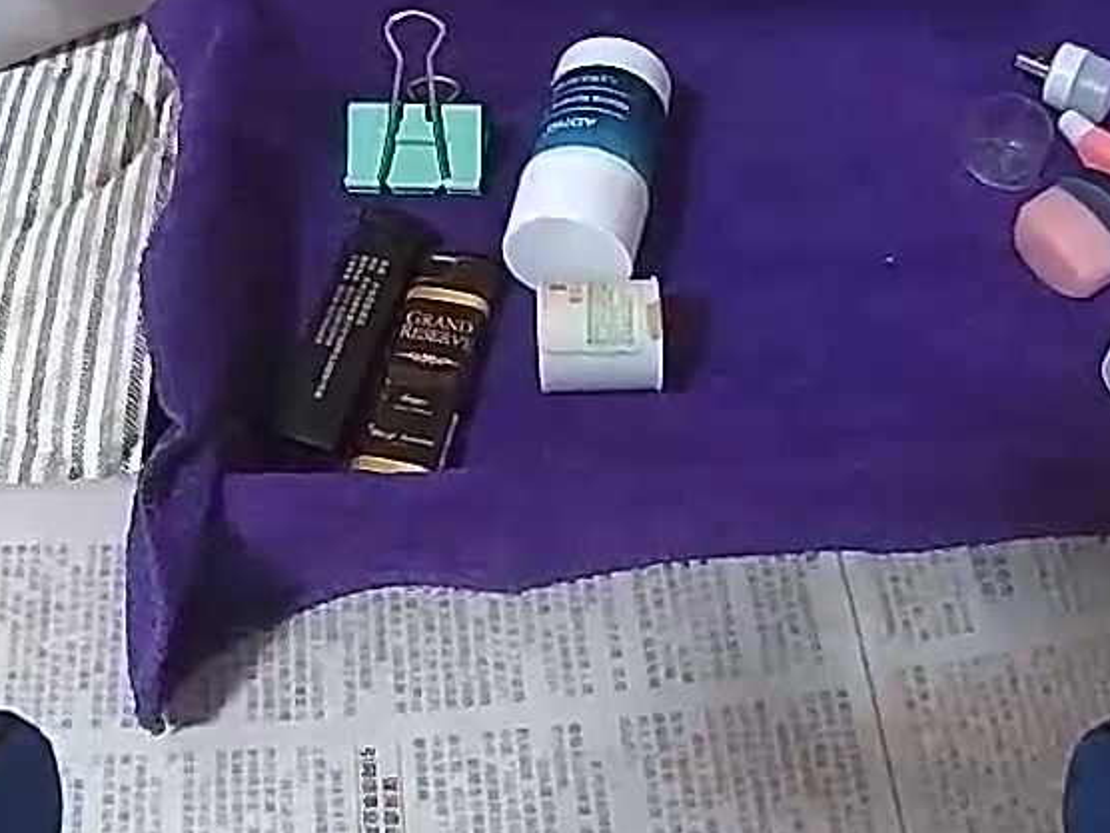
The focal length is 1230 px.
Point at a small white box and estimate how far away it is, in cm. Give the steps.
Position in the image: (601, 340)
Edge pixels: (535, 340), (663, 335)
Size in the image = sqrt((663 - 535)^2 + (340 - 335)^2) = 128 px
Real size: about 3.2 cm
Depth = focal length * real size / size in the image = 1230 * 3.2 / 128 = 30.8 cm
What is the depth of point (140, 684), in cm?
25.9
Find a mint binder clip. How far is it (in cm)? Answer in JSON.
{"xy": [420, 134], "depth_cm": 36.4}
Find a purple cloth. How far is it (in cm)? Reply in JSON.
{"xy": [825, 388], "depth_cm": 32.7}
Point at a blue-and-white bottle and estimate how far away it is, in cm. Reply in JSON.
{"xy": [585, 166], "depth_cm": 32.7}
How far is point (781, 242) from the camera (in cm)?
35.6
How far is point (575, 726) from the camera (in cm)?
28.0
